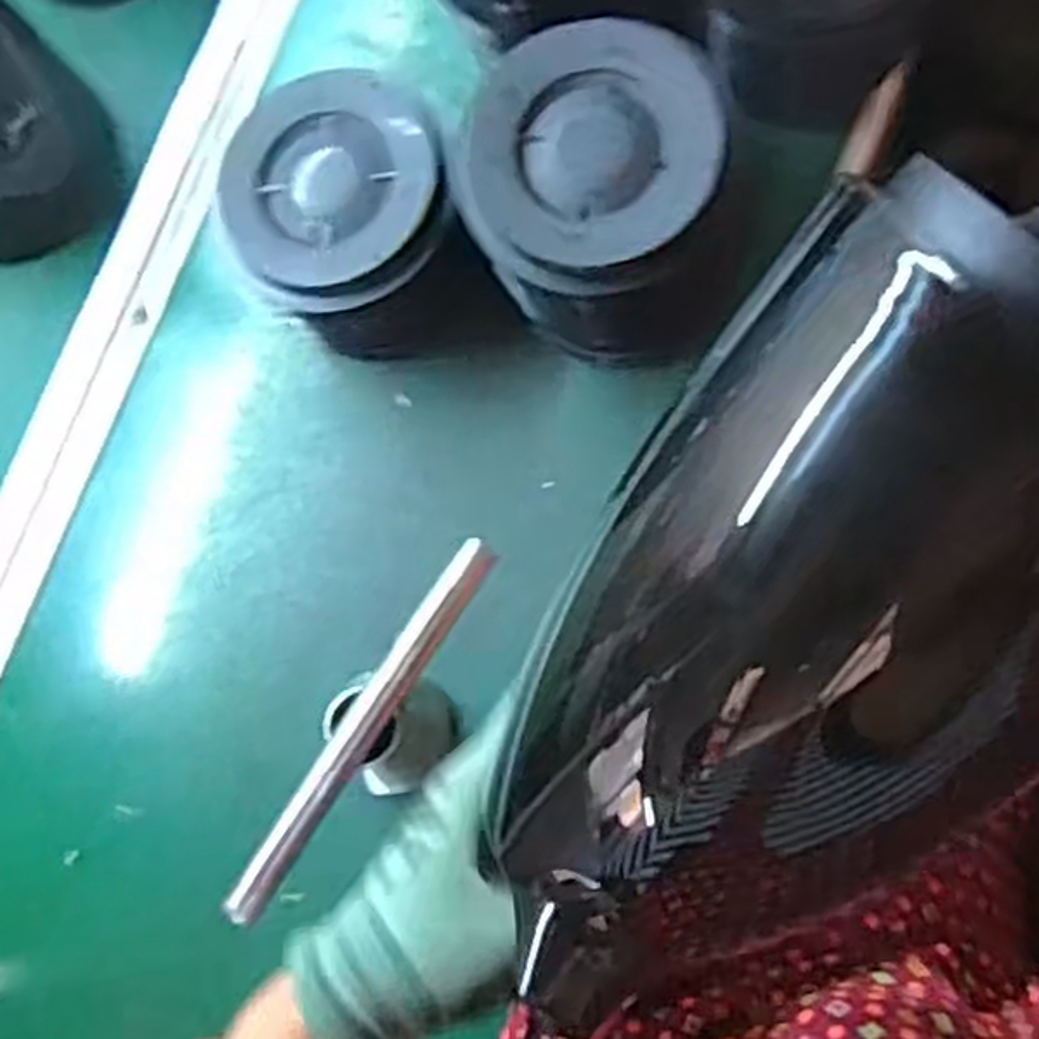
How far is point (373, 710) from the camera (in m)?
0.55
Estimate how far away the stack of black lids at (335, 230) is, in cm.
61.8
